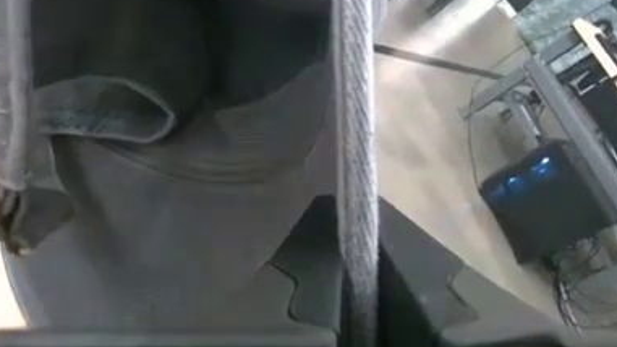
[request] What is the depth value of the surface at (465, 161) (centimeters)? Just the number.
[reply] 301
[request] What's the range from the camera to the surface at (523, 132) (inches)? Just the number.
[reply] 126
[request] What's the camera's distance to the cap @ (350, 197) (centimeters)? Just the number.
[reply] 8
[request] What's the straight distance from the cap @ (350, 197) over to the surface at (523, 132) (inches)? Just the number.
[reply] 133
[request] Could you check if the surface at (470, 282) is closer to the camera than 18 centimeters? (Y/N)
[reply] Y
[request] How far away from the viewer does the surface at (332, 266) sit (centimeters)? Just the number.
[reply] 7
